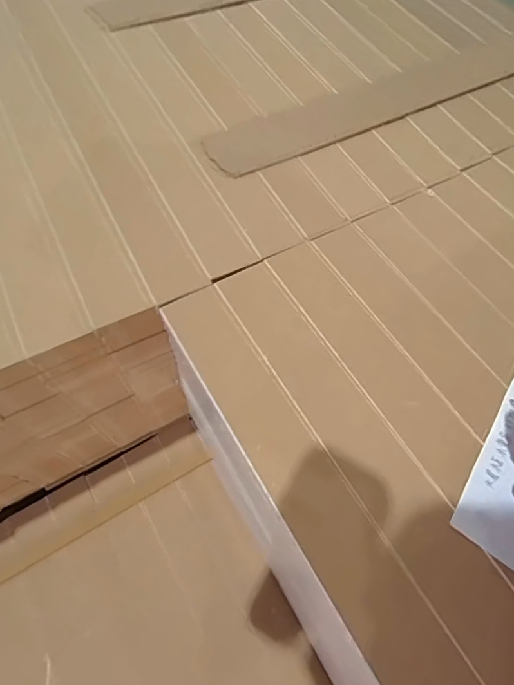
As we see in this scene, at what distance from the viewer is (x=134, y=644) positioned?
412 mm

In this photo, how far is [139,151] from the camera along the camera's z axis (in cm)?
33.9

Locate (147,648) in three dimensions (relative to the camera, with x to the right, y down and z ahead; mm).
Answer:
(-97, 268, 412)

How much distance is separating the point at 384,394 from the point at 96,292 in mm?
191

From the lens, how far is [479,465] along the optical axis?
0.252 metres

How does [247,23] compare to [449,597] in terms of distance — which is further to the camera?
[247,23]

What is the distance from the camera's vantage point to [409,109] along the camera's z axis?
0.388m

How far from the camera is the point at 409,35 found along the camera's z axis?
44.5 cm

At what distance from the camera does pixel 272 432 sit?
9.84 inches

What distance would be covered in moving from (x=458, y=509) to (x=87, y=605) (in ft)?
1.150

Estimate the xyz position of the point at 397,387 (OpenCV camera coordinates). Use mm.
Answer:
(86, 26, 268)

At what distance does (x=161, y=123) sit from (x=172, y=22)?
6.15 inches

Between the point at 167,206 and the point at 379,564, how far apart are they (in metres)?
0.262

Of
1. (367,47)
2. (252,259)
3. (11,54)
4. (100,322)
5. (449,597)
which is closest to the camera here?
(449,597)

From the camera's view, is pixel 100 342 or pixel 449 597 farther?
pixel 100 342

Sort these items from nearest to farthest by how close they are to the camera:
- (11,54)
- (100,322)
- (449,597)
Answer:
(449,597)
(100,322)
(11,54)

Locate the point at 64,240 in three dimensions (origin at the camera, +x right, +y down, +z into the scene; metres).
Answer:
(-0.131, -0.070, 0.292)

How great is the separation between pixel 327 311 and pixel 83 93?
0.285m

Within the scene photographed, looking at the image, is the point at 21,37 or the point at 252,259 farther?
the point at 21,37

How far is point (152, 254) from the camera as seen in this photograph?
297 millimetres

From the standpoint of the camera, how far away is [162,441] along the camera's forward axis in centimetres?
49.0

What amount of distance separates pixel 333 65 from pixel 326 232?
0.210m

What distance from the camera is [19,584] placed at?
0.423 meters
